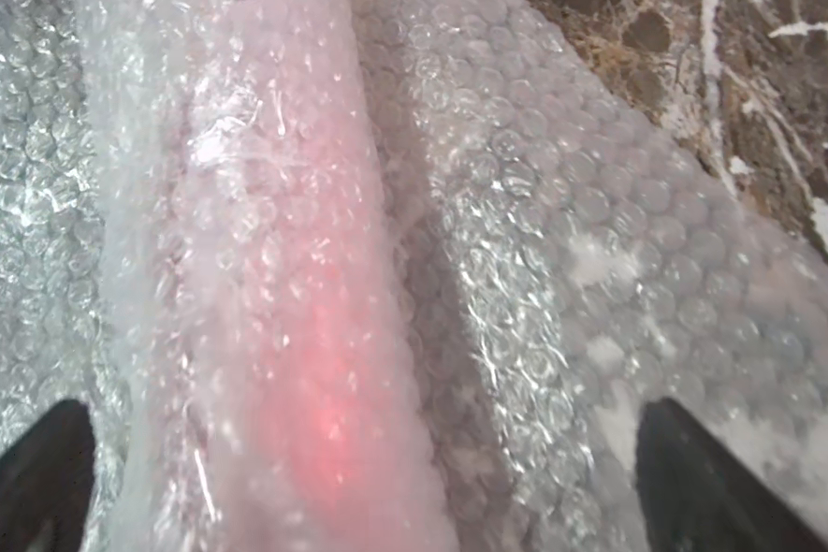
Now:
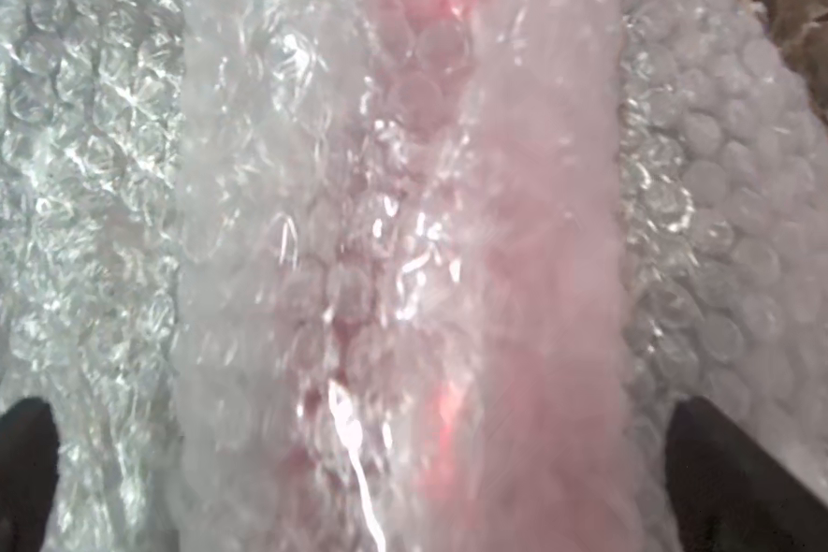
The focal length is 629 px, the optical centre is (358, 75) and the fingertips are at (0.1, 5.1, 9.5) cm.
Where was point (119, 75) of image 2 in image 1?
[66, 133]
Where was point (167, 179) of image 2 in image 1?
[103, 189]
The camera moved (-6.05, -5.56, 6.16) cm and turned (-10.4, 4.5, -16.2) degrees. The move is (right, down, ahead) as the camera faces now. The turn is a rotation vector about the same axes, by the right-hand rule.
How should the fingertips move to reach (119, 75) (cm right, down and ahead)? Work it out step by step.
In image 1: (66, 133)
Lens distortion: small
Without the rotation = (66, 133) rotated by (10.4, -4.5, 16.2) degrees = (12, -76)
Disparity in y = -76 - 75 = -151 px
Pixels from centre = -76 - 75 = -151 px
Depth = (focal length * move down - pixels from centre * move ahead) / disparity = (629 * (-5.56) - (-151) * 6.16) / (-151) = (-3497.24 - (-930.16)) / (-151) = -2567.08 / (-151) = 17.0 cm
Right of the camera = (x - centre x) * depth / focal length = (119 - 358) * 17.0 / 629 = -6.5 cm
Down from the camera = (y - centre y) * depth / focal length = (75 - 75) * 17.0 / 629 = 0.0 cm
Offset = (right, down, depth) - fingertips = (-6.5, 0.0, 17.0) - (0.1, 5.1, 9.5) = (-6.6, -5.1, 7.5) cm
Between the fingers? no
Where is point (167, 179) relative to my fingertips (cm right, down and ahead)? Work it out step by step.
In image 1: (103, 189)
Lens distortion: small
Without the rotation = (103, 189) rotated by (10.4, -4.5, 16.2) degrees = (39, -8)
Disparity in y = -8 - 179 = -187 px
Pixels from centre = -8 - 75 = -83 px
Depth = (focal length * move down - pixels from centre * move ahead) / disparity = (629 * (-5.56) - (-83) * 6.16) / (-187) = (-3497.24 - (-511.28)) / (-187) = -2985.96 / (-187) = 16.0 cm
Right of the camera ~ -4.9 cm
Down from the camera ~ 2.5 cm
Offset = (right, down, depth) - fingertips = (-4.9, 2.5, 16.0) - (0.1, 5.1, 9.5) = (-5.0, -2.6, 6.5) cm
Between the fingers? no
